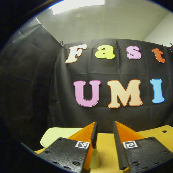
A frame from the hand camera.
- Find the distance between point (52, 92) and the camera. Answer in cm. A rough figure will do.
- 88 centimeters
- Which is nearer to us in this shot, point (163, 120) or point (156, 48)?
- point (163, 120)
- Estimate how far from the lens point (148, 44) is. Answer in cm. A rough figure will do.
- 59 centimeters
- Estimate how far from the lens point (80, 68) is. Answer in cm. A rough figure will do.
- 83 centimeters
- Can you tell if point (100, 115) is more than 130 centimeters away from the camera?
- no
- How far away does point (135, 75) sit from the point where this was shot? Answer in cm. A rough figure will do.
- 62 centimeters
